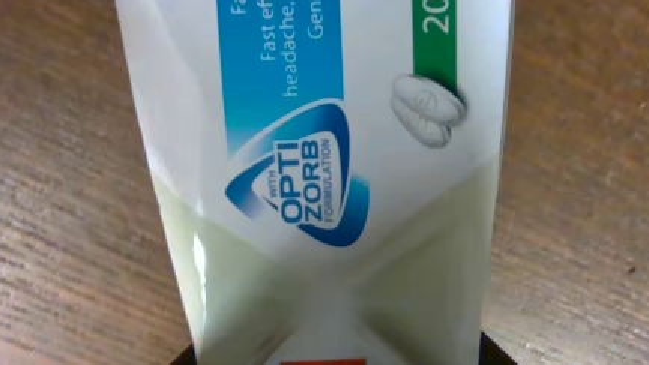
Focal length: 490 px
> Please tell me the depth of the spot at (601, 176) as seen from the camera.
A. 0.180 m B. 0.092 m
B
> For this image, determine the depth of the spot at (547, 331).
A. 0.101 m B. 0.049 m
A
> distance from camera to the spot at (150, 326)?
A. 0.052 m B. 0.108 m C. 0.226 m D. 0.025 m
B
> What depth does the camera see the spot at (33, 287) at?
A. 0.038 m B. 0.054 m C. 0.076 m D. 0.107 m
D
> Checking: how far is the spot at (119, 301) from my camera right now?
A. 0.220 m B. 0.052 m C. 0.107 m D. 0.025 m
C
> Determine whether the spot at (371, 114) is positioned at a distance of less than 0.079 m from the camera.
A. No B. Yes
B
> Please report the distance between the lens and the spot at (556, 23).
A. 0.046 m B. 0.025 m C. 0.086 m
C
